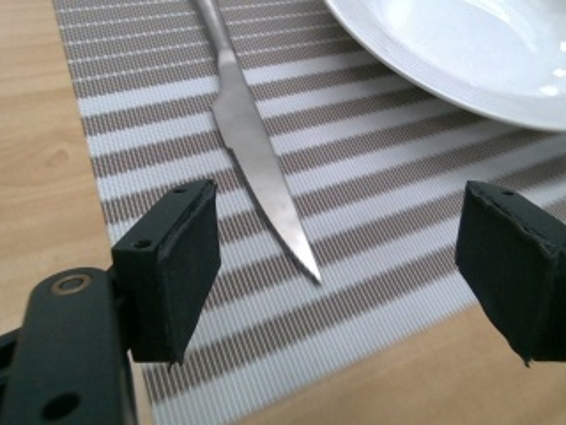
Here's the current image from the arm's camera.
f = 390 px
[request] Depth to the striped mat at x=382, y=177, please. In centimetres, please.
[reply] 17.9 centimetres
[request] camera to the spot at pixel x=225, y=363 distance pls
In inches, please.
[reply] 5.3 inches
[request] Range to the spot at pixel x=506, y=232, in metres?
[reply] 0.080 metres
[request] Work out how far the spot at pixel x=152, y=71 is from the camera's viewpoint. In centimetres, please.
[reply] 19.5 centimetres
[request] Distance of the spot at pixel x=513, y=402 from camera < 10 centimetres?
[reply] Nope
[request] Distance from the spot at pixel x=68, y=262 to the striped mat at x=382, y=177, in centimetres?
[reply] 13.4 centimetres
